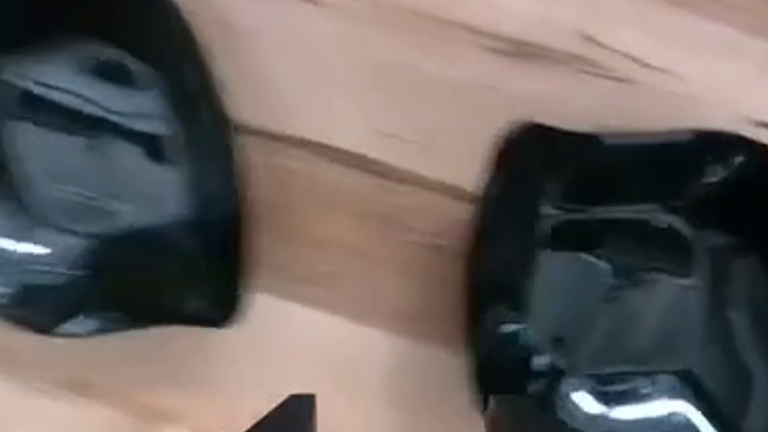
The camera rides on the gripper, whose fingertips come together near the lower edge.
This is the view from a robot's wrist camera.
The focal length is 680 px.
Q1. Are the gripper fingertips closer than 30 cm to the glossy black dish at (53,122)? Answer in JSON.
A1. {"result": true}

